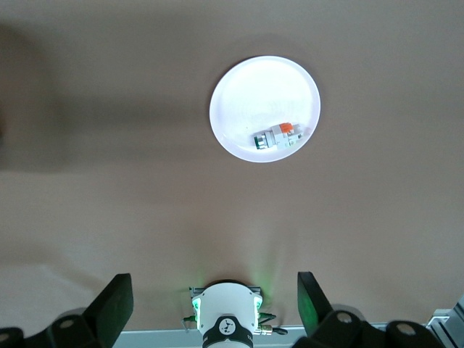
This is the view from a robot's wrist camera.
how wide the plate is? Just about 18.6 cm.
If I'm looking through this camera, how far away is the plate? It's 46.4 cm away.
